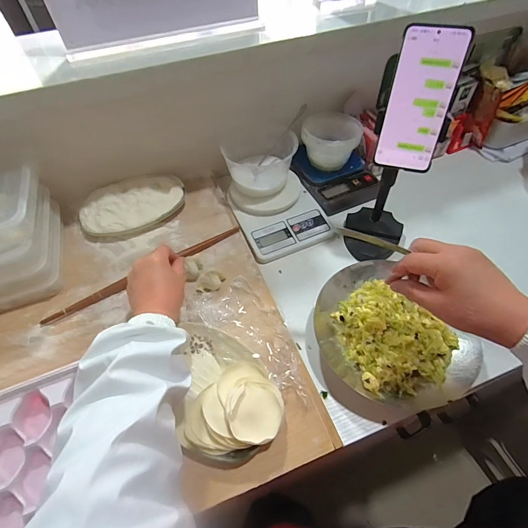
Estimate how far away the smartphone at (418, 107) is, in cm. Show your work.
Edges: (441, 25), (405, 170)
True size across the line of sight ≈ 18.7 cm
Size in pixels = sqrt((441 - 405)^2 + (170 - 25)^2) = 149 px
Focal length ≈ 330 px
Distance = focal length * true size / size in pixels = 330 * 18.7 / 149 = 41.4 cm
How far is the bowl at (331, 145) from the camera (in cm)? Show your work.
Edges: (300, 135), (363, 135)
True size across the line of sight ≈ 13.1 cm
Size in pixels = 363 - 300 = 63 px
Distance = focal length * true size / size in pixels = 330 * 13.1 / 63 = 68.6 cm
